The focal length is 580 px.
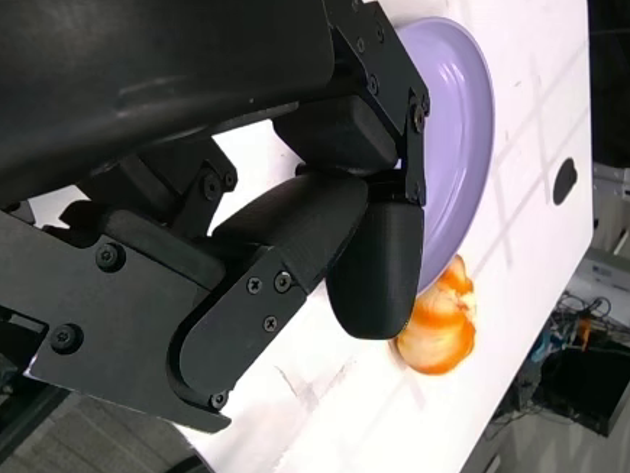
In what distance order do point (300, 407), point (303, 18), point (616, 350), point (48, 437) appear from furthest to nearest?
1. point (616, 350)
2. point (48, 437)
3. point (300, 407)
4. point (303, 18)

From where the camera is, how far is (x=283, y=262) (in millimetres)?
103

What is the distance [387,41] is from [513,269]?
1.885ft

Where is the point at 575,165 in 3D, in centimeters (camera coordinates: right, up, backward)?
(33.0, 9.0, -70.8)

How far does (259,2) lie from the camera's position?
7.8 cm

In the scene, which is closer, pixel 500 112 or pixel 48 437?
pixel 500 112

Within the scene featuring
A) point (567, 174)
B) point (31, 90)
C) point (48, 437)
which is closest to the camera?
point (31, 90)

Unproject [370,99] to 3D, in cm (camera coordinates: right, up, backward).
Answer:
(1.2, 3.0, -12.5)

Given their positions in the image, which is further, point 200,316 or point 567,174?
point 567,174

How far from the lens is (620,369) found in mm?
2523

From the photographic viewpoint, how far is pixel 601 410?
2.479m

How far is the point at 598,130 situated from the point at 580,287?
1658 mm

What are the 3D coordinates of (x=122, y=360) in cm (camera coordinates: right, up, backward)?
(-2.8, -1.8, -8.6)

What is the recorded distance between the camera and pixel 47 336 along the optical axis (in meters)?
0.078

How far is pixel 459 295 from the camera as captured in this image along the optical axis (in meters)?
0.495

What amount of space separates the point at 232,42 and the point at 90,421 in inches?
50.29

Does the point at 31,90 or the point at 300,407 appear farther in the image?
the point at 300,407

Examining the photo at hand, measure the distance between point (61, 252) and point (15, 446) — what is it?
101.6cm

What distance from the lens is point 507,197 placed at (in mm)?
586

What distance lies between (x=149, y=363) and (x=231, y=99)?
4.2cm

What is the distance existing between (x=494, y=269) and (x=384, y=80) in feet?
1.722

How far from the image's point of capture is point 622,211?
3.017m

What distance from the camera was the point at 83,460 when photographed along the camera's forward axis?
1214mm
